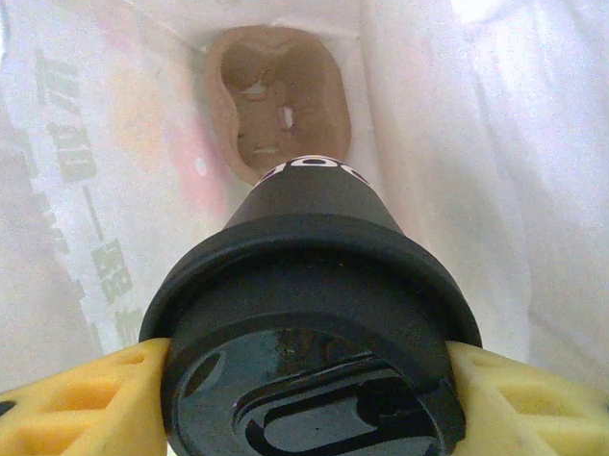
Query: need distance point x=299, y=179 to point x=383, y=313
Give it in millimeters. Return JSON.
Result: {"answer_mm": 63}
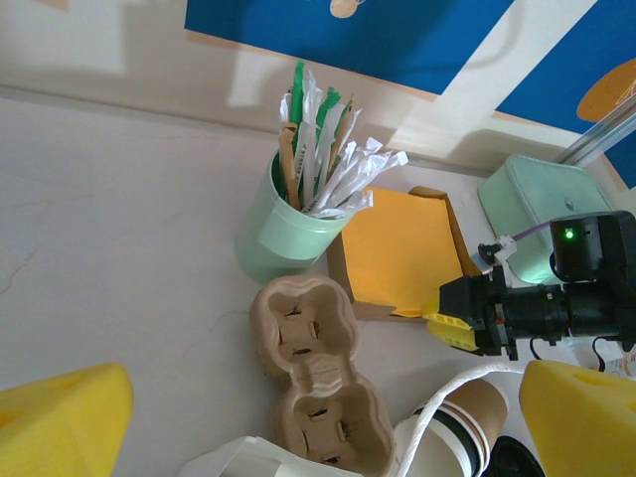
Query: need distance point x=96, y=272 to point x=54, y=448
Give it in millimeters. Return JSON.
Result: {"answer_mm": 406}
